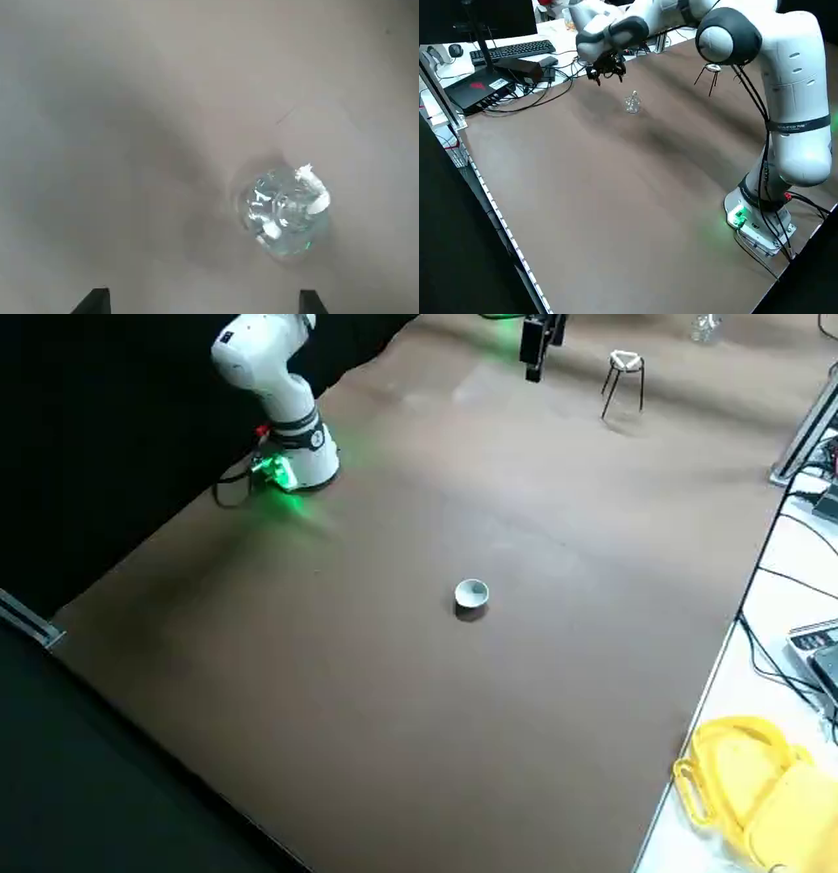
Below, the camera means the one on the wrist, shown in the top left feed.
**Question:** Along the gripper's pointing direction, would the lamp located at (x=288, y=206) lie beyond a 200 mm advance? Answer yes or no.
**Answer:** no

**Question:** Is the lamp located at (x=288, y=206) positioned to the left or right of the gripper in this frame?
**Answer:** right

